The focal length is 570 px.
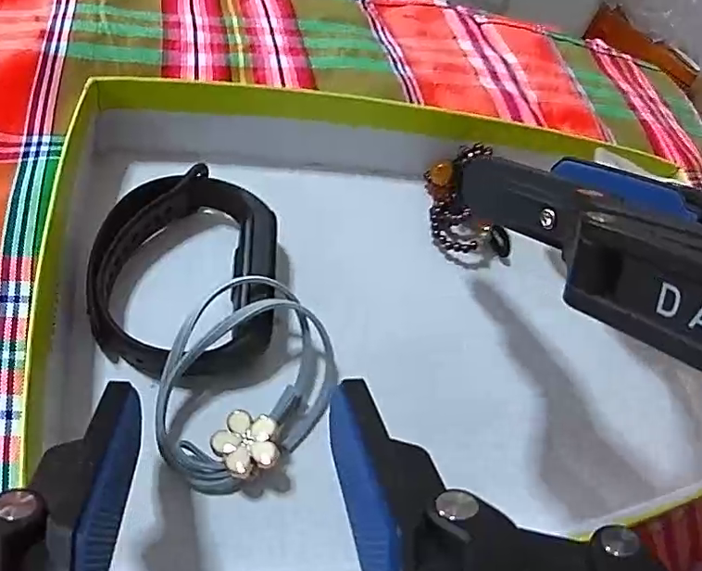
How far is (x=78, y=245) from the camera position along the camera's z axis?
0.149 meters

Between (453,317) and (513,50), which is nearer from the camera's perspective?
(453,317)

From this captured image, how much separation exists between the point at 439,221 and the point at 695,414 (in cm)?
14.6

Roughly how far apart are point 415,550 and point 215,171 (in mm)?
152

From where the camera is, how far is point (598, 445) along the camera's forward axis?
0.187 m

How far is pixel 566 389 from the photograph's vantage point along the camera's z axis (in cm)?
19.5

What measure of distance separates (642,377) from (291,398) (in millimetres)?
150

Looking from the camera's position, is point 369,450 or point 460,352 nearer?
point 369,450

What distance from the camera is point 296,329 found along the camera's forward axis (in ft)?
0.563

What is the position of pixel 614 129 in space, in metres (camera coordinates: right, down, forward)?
(0.164, -0.089, 0.312)

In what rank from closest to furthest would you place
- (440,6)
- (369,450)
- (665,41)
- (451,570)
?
(451,570), (369,450), (440,6), (665,41)

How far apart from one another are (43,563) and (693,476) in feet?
0.760

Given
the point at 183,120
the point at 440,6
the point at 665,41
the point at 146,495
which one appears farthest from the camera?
the point at 665,41

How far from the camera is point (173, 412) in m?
0.145

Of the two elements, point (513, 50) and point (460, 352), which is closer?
point (460, 352)

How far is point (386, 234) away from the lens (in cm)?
20.4

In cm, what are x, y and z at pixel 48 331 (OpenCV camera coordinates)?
(-7.1, 1.2, 12.2)

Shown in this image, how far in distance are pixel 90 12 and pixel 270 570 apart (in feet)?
0.761

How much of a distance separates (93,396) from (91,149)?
0.261ft

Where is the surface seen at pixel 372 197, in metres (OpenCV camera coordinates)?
(0.008, -0.032, 0.211)

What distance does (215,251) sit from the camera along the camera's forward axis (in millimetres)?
176

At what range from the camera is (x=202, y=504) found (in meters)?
0.135

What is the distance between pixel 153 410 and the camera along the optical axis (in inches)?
5.64
